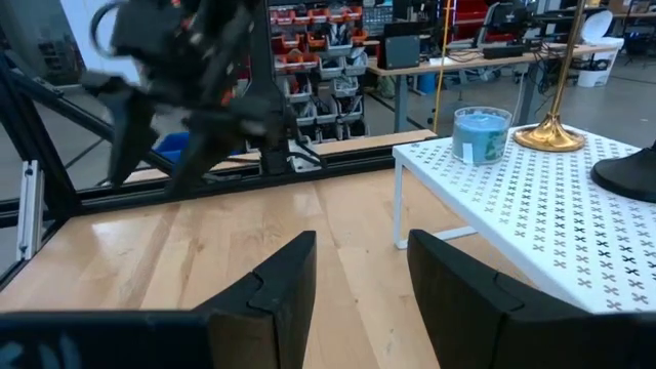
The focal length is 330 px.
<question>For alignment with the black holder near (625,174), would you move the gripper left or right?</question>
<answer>Right.</answer>
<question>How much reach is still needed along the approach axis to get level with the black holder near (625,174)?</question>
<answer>About 149 millimetres.</answer>
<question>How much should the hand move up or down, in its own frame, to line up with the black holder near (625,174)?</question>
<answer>Down 27 millimetres.</answer>
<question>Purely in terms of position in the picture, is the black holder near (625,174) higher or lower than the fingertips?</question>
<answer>Higher.</answer>
